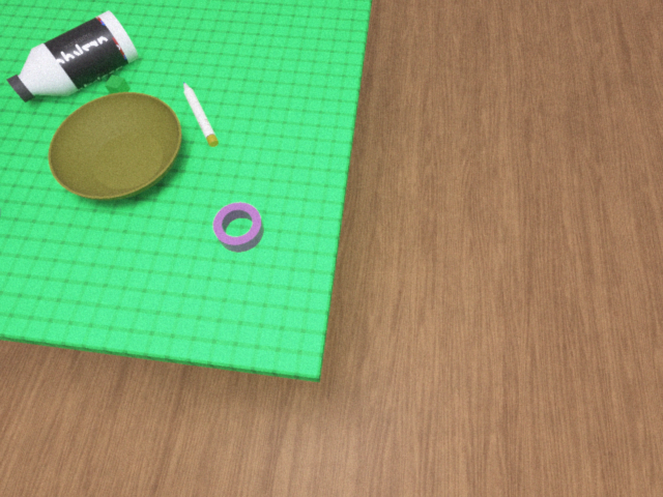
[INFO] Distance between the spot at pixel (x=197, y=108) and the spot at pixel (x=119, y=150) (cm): 10 cm
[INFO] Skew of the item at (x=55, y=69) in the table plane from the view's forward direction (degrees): 53 degrees
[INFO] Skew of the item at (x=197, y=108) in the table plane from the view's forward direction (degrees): 24 degrees
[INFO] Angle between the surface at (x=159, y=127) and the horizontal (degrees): 38 degrees
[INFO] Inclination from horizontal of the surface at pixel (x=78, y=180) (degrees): 43 degrees
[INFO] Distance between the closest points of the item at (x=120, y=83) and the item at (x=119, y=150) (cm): 4 cm
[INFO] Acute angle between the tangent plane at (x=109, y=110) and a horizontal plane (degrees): 51 degrees
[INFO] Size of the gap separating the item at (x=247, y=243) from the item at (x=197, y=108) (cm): 9 cm
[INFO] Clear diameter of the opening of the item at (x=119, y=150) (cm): 14 cm
